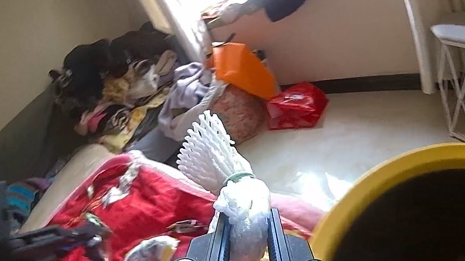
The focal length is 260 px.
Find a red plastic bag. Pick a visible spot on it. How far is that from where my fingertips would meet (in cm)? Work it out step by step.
Where the fingertips would meet: pixel (251, 224), depth ~ 12.9 cm
Red plastic bag: pixel (299, 106), depth ~ 137.7 cm
Ahead = object depth - fingertip depth = 137.7 - 12.9 = 124.8 cm
Right of the fingertips ~ 26.6 cm
Down from the fingertips ~ -28.7 cm
Total distance = sqrt(ahead**2 + right**2 + down**2) = sqrt(124.8**2 + 26.6**2 + (-28.7)**2) = 130.8 cm
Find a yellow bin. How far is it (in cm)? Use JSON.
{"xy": [433, 206], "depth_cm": 23.8}
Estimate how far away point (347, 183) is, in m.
0.95
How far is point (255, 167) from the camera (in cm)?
132.3
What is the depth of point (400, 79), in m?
1.17
